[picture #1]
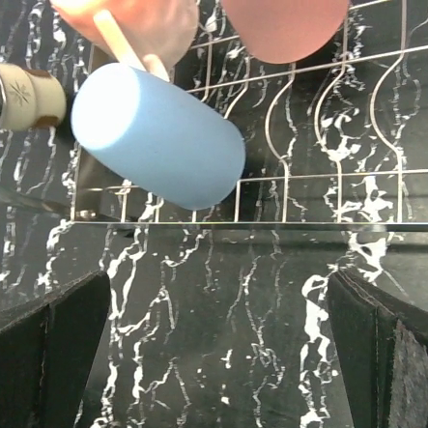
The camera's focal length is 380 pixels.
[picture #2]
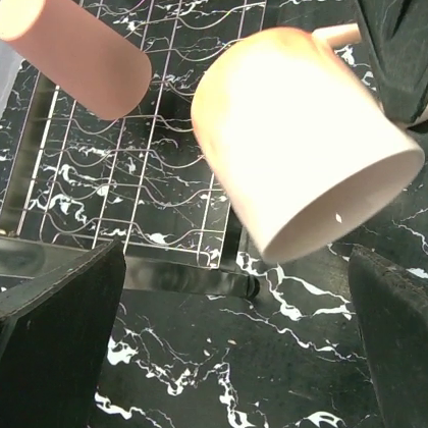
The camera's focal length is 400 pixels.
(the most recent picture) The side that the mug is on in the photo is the right.
